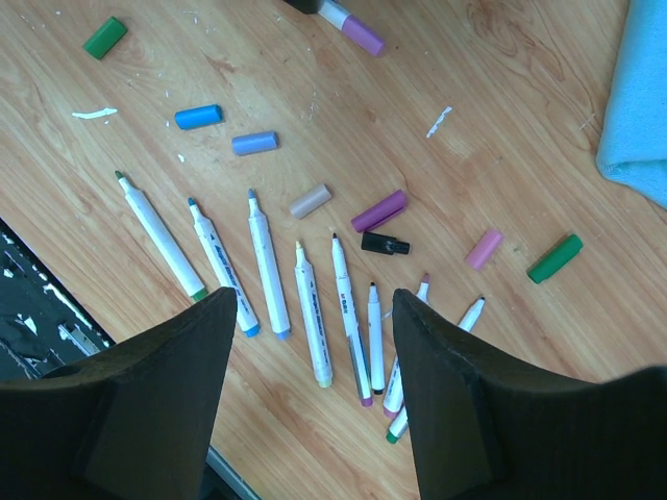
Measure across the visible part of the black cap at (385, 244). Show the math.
Physical size ≈ 3.4 cm
Opposite edges: (361, 240), (408, 249)
Size in pixels = √((408 − 361)² + (249 − 240)²) = 48 px
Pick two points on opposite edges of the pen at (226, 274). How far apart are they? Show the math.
Physical size ≈ 11.1 cm
Opposite edges: (191, 198), (254, 335)
Size in pixels = √((254 − 191)² + (335 − 198)²) = 151 px
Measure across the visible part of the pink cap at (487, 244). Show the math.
Physical size ≈ 3.1 cm
Opposite edges: (471, 266), (499, 231)
Size in pixels = √((499 − 471)² + (266 − 231)²) = 45 px
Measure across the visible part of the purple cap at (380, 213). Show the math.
Physical size ≈ 4.1 cm
Opposite edges: (356, 228), (406, 197)
Size in pixels = √((406 − 356)² + (228 − 197)²) = 59 px
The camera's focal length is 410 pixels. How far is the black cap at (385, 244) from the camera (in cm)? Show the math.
Distance from the camera = focal length × physical size / size in pixels = 410 × 3.4 / 48 = 29.0 cm
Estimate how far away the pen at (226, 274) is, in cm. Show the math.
Distance from the camera = focal length × physical size / size in pixels = 410 × 11.1 / 151 = 30.1 cm
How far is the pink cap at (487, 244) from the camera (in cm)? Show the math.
Distance from the camera = focal length × physical size / size in pixels = 410 × 3.1 / 45 = 28.2 cm
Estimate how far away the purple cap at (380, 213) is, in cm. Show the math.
Distance from the camera = focal length × physical size / size in pixels = 410 × 4.1 / 59 = 28.5 cm
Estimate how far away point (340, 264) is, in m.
0.293
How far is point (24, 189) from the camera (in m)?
0.304
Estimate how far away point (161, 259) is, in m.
0.306
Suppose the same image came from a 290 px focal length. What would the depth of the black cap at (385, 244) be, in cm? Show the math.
Distance from the camera = focal length × physical size / size in pixels = 290 × 3.4 / 48 = 20.5 cm
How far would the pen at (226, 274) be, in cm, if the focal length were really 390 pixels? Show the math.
Distance from the camera = focal length × physical size / size in pixels = 390 × 11.1 / 151 = 28.7 cm
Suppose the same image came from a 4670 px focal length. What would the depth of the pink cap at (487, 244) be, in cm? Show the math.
Distance from the camera = focal length × physical size / size in pixels = 4670 × 3.1 / 45 = 321.7 cm
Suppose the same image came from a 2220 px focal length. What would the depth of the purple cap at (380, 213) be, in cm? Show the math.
Distance from the camera = focal length × physical size / size in pixels = 2220 × 4.1 / 59 = 154.3 cm
